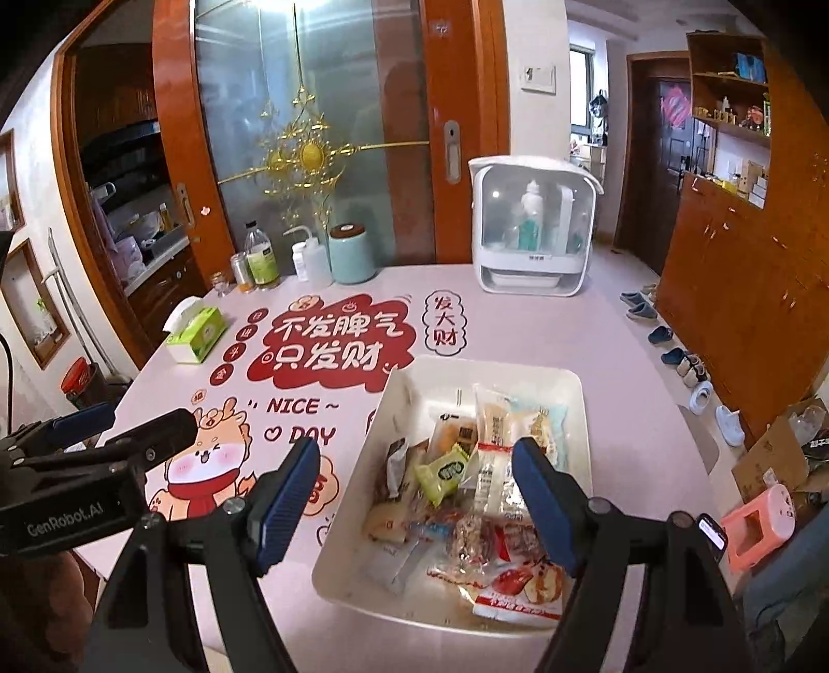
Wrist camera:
Considering true physical size, which is larger: the green carton located at (191, 344) or the green packet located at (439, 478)?
Options: the green packet | the green carton
-> the green carton
In the picture, would the green packet be moved right or left to get to the green carton located at (191, 344)?
Options: left | right
-> left
Is the green carton located at (191, 344) located up or down from the green packet, as seen in the picture?
Options: down | up
-> up
Is the green carton located at (191, 344) farther from the camera or closer to it than the green packet?
Options: closer | farther
-> farther
